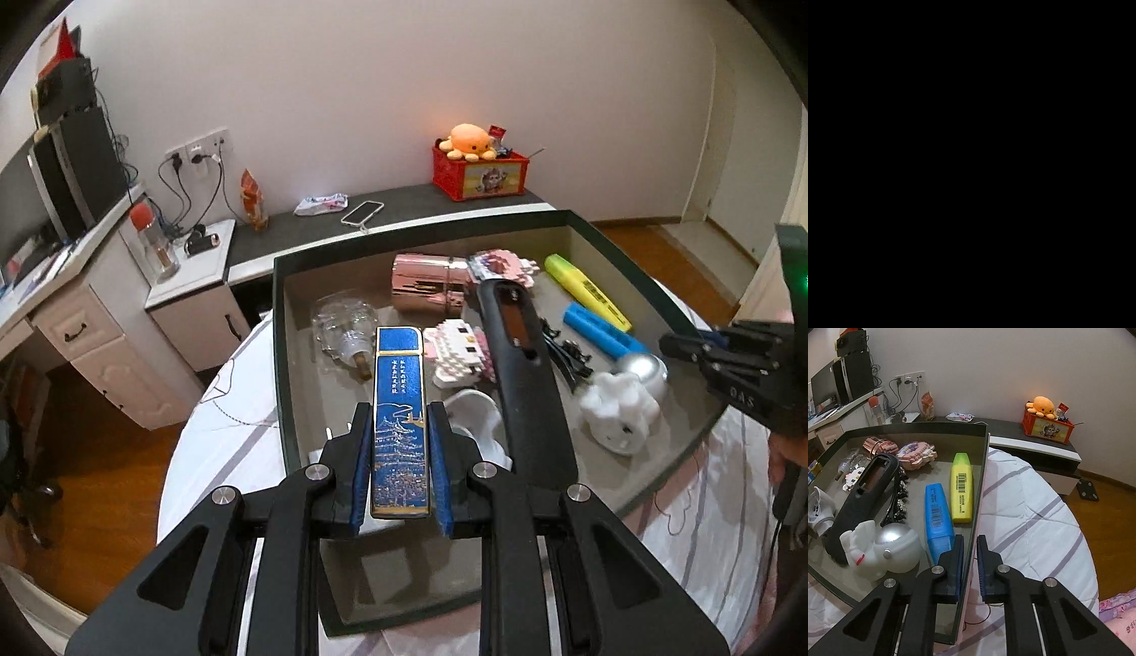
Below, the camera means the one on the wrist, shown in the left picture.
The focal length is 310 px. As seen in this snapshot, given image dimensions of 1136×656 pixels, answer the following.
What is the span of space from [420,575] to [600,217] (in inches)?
85.85

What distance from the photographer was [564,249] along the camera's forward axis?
10.98 inches

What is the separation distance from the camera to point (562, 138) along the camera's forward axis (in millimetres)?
1154

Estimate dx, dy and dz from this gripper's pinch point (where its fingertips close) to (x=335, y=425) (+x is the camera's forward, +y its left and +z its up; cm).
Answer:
(5.6, 3.8, -2.4)

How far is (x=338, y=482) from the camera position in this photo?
75 millimetres

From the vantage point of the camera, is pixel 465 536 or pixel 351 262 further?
pixel 351 262

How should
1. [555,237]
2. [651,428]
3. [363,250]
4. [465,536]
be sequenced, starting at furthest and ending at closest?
[555,237] > [363,250] > [651,428] > [465,536]

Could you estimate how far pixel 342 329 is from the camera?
20.7 cm

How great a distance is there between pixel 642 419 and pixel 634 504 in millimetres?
61

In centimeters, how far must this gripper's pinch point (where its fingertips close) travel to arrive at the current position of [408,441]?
3.0

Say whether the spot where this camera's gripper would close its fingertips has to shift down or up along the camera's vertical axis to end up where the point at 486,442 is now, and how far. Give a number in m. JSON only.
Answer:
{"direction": "down", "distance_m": 0.019}

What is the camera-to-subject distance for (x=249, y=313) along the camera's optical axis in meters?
0.927

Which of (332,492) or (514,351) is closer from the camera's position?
(332,492)

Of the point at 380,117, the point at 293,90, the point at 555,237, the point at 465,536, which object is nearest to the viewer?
the point at 465,536

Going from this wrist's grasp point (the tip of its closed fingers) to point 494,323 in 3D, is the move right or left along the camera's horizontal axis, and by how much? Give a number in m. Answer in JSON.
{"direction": "right", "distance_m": 0.062}

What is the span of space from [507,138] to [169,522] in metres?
1.515

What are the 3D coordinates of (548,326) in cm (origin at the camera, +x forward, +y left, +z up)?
(21.4, -11.4, 0.4)

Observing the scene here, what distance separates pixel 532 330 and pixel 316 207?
3.328ft

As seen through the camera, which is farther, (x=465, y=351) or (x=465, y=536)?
(x=465, y=351)

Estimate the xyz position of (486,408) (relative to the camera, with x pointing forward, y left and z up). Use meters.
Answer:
(0.136, -0.041, -0.035)

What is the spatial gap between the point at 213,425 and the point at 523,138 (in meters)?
1.503

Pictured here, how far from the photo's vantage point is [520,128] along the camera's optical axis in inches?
42.71

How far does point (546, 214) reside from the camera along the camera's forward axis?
0.847 feet

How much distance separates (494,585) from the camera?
41mm

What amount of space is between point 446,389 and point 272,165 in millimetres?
1073

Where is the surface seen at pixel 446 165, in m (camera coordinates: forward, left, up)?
(1.016, -0.182, 0.614)

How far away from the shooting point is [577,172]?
1.331 m
